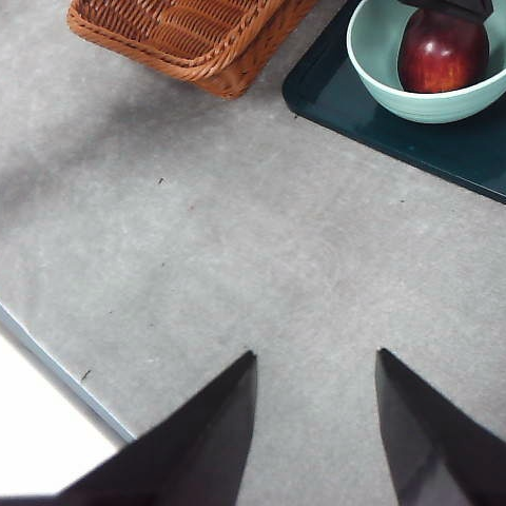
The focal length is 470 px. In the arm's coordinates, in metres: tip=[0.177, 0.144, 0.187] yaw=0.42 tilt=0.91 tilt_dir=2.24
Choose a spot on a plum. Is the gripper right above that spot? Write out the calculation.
Plum: at (443, 53)
Spot straight below the gripper: (402, 445)
Error right in the picture ≈ 0.052 m
Error up in the picture ≈ 0.221 m
Picture right, in the arm's axes = (cos(yaw), sin(yaw)) = (cos(0.42), sin(0.42)) = (0.913, 0.408)
Picture up, in the arm's axes = (-sin(yaw), cos(yaw)) = (-0.408, 0.913)
Move = error right × picture right + error up × picture up = 0.052 × (0.913, 0.408) + 0.221 × (-0.408, 0.913) = (-0.043, 0.223) m
New position = tip + move = (0.177, 0.144) + (-0.043, 0.223) = (0.134, 0.367) m
Distance to move = √((-0.043)² + 0.223²) = 0.227 m
Lined up (within 0.02 m)? 0.227 ≥ 0.02, so no
